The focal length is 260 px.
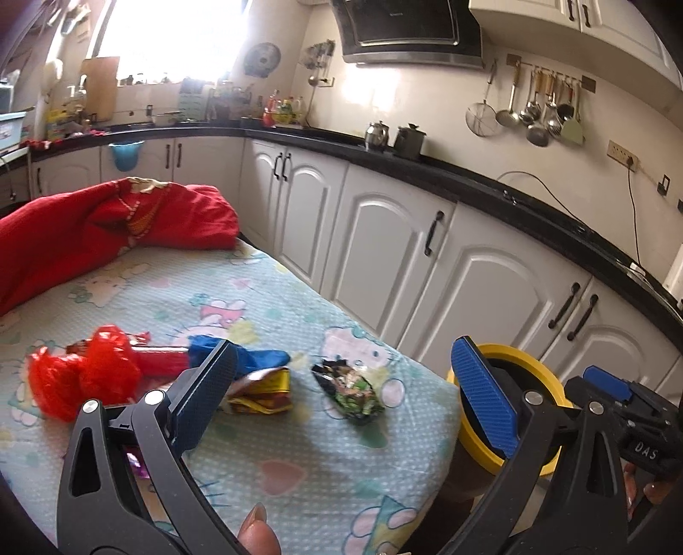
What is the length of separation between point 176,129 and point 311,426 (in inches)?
56.01

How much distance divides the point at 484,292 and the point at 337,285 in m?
0.553

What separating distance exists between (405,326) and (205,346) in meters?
0.710

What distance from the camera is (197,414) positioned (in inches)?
2.81

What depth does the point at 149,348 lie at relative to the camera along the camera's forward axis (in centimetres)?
17.6

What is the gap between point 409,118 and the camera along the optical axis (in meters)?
1.173

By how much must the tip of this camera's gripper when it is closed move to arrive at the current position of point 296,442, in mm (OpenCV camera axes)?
(-36, 103, 47)

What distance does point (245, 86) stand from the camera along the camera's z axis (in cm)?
148.7

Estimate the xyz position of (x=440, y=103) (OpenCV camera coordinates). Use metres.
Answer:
(0.485, -0.818, 1.026)

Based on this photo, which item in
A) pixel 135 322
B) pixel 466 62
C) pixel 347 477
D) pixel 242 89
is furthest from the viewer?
pixel 242 89

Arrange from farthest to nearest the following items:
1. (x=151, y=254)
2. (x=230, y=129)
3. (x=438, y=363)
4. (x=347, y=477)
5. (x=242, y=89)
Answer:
(x=242, y=89), (x=230, y=129), (x=438, y=363), (x=151, y=254), (x=347, y=477)

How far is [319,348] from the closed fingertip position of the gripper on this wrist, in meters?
0.158

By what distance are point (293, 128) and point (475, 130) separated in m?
0.824

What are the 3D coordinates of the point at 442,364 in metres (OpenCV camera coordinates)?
(0.309, 0.283, 0.723)

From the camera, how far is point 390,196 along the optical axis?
2.438 ft

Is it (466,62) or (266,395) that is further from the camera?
(466,62)

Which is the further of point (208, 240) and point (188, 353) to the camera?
point (208, 240)

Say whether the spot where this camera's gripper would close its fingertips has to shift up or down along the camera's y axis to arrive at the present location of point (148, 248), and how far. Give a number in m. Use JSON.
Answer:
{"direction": "up", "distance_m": 0.075}

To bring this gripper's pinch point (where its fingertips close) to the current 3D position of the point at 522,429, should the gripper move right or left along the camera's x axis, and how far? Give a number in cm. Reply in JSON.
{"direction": "right", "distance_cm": 5.6}

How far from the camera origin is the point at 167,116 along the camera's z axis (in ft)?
3.849

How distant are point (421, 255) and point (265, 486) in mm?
668

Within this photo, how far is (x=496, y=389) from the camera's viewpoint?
7.3 cm

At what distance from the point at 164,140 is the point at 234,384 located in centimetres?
135.8

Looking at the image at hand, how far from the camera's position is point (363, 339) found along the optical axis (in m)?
0.300

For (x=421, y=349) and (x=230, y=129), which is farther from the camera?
(x=230, y=129)

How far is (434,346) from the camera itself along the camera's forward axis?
0.736 m

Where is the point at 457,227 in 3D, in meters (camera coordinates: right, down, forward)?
(0.296, -0.112, 0.616)
